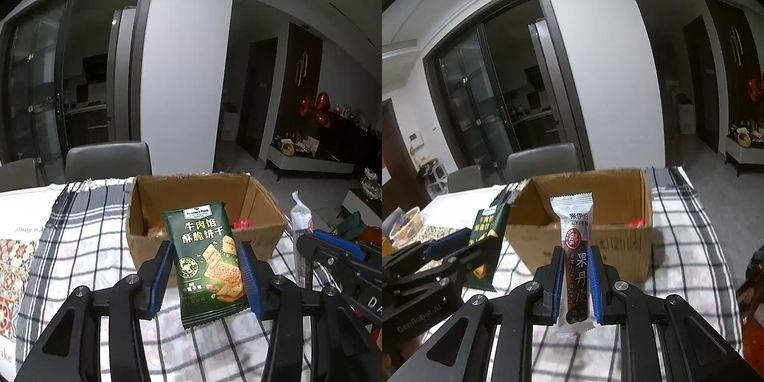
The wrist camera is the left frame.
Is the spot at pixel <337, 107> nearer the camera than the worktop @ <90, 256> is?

no

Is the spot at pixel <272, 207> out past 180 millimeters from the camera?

yes

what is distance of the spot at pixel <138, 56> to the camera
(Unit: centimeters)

95.9 centimeters

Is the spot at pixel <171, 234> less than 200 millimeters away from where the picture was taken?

yes

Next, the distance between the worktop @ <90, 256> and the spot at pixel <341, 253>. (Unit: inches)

16.8 inches

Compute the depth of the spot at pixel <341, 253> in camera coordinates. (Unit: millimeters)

87 millimeters

